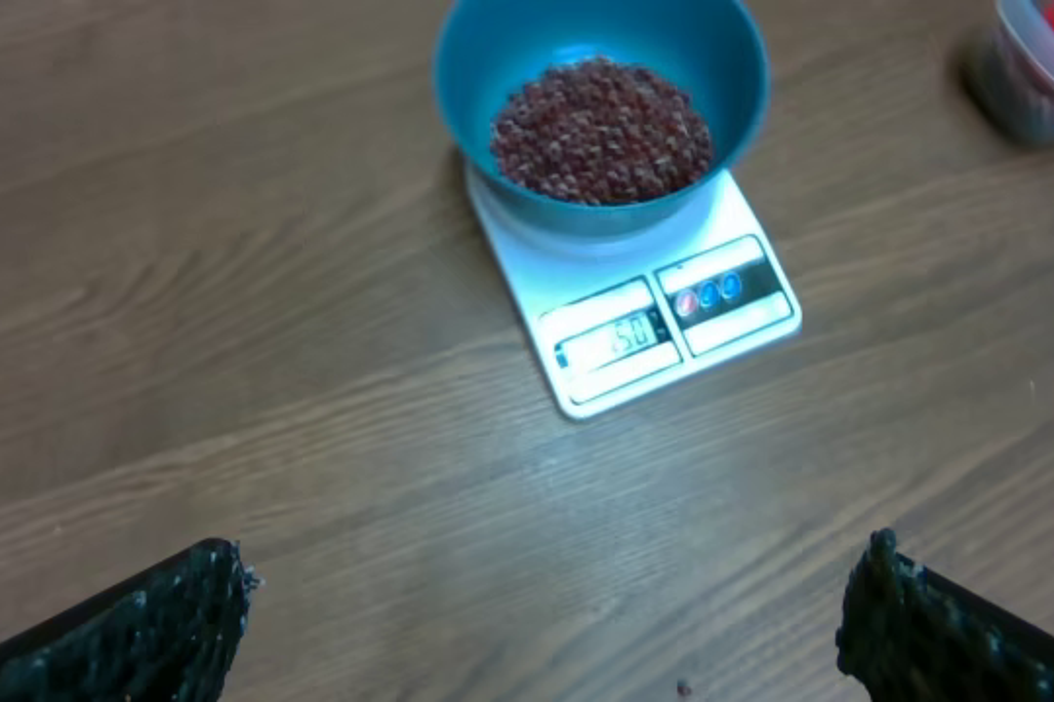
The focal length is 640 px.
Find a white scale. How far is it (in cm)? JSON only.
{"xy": [650, 303], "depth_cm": 36.8}
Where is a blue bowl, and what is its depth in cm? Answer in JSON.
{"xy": [693, 38], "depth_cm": 36.2}
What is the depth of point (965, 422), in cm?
36.7
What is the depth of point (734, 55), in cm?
34.1
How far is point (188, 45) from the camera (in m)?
0.452
